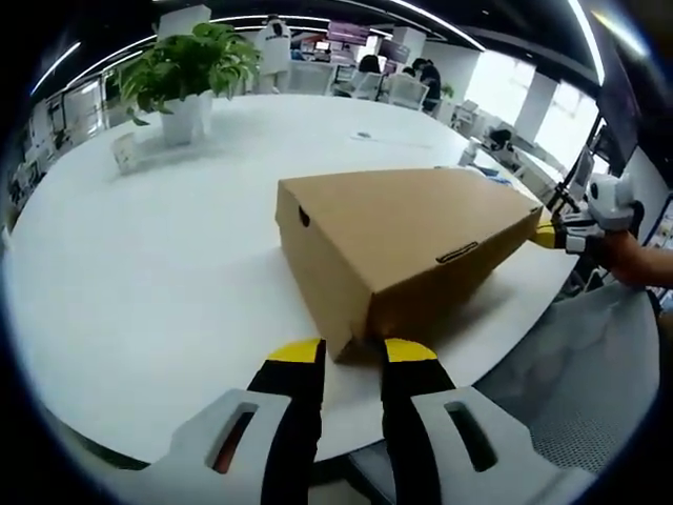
farther from camera: the surface at (x=417, y=265) or the surface at (x=245, y=317)? Reply in plain English.

Of the surface at (x=417, y=265) and the surface at (x=245, y=317), the one sitting further away is the surface at (x=245, y=317).

What is the Euclidean distance between the surface at (x=517, y=271) and the surface at (x=261, y=328) (cm)? Reply in plain English.

From the surface at (x=517, y=271) to the surface at (x=261, y=328) it is 41.5cm.

How far from the camera would you say the surface at (x=451, y=98) is (cm)? Reply in plain English.

Looking through the camera, the surface at (x=451, y=98) is about 363.8cm away.

